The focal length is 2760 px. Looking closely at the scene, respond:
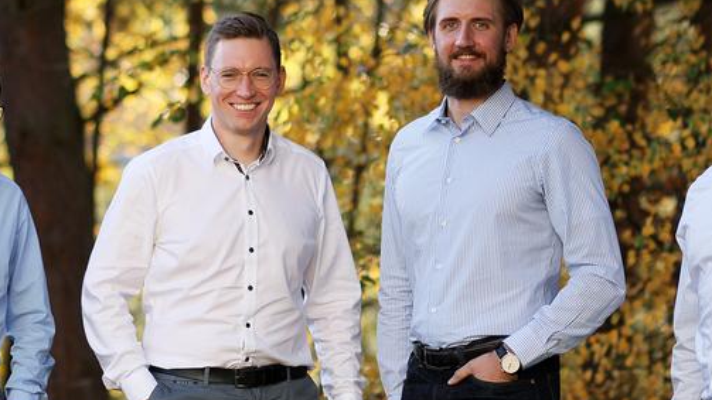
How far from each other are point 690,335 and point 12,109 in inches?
501

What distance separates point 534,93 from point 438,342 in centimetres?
595

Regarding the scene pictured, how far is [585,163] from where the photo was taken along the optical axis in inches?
327

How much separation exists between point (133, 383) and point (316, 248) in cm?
95

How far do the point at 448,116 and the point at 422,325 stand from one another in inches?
28.5

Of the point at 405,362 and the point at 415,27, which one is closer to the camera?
the point at 405,362

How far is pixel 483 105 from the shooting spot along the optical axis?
8.60 metres

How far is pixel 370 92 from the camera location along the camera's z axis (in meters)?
14.6

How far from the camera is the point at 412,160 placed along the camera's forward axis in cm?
893

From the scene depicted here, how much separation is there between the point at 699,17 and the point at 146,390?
7785 millimetres

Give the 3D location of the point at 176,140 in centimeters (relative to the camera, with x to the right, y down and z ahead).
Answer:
(-55, -18, 851)

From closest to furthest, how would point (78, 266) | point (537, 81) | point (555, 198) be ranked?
point (555, 198) → point (537, 81) → point (78, 266)

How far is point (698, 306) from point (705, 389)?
358 mm

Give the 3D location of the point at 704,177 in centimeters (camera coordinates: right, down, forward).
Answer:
(108, -7, 855)

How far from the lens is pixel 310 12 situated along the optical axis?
1563 centimetres

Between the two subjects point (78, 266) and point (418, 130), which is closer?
point (418, 130)

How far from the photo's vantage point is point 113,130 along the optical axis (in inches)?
1445

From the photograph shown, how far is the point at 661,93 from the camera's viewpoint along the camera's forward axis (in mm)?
14445

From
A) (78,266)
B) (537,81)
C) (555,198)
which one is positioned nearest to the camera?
(555,198)

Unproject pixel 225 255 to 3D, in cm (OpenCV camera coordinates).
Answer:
(-39, 17, 830)

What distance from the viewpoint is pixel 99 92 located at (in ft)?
53.4

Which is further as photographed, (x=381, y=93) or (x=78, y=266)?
(x=78, y=266)

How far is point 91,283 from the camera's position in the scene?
8353 mm
